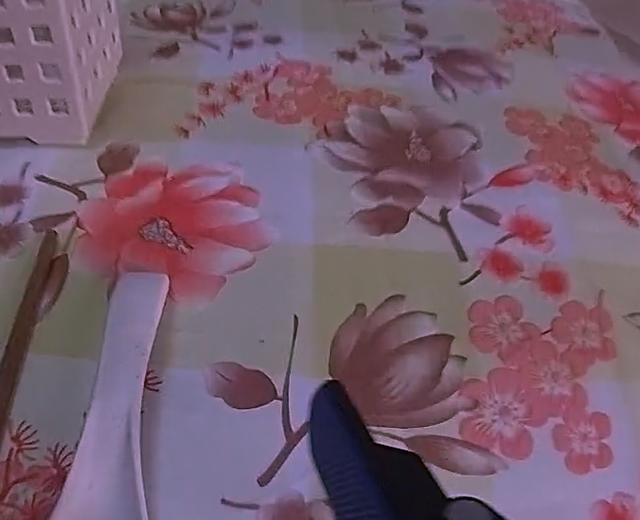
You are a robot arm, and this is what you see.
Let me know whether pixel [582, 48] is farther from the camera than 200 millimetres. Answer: yes
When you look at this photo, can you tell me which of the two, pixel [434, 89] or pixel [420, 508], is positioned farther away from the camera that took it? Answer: pixel [434, 89]
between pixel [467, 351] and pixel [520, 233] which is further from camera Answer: pixel [520, 233]
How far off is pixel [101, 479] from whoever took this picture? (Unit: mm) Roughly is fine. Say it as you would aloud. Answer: one hundred forty-six millimetres
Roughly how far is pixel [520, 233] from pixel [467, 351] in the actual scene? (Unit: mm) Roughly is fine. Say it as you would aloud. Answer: sixty-eight millimetres
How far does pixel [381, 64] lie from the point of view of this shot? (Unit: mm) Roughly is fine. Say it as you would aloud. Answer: three hundred twenty-six millimetres
